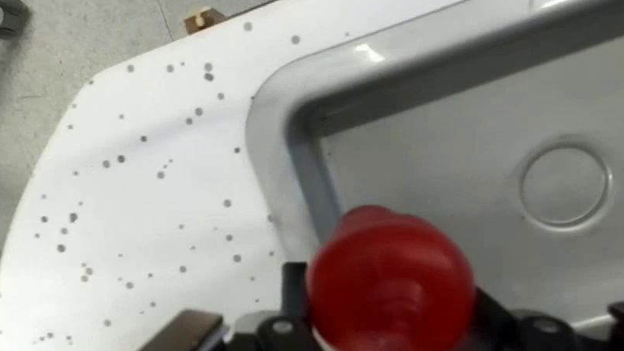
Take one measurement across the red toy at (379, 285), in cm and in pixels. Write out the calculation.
Real size: about 3.8 cm
Endpoints: (324, 247), (458, 340)
Size in pixels = sqrt((458 - 324)^2 + (340 - 247)^2) = 163 px
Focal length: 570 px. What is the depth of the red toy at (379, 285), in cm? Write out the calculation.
Depth = focal length * real size / size in pixels = 570 * 3.8 / 163 = 13.3 cm
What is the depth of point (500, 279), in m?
0.283
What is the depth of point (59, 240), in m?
0.233
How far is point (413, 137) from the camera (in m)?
0.270
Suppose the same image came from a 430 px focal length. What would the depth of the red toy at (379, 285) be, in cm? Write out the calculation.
Depth = focal length * real size / size in pixels = 430 * 3.8 / 163 = 10.0 cm
